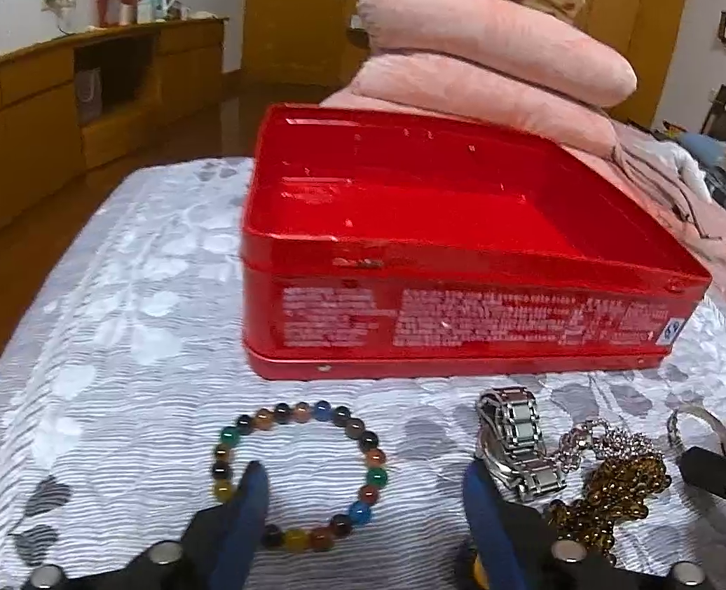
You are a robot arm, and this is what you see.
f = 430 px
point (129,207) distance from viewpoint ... 29.6 cm
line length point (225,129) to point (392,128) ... 207.4 cm
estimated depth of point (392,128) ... 33.9 cm
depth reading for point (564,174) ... 33.5 cm
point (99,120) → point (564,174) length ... 188.6 cm
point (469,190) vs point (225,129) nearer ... point (469,190)
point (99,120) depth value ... 151.0 cm
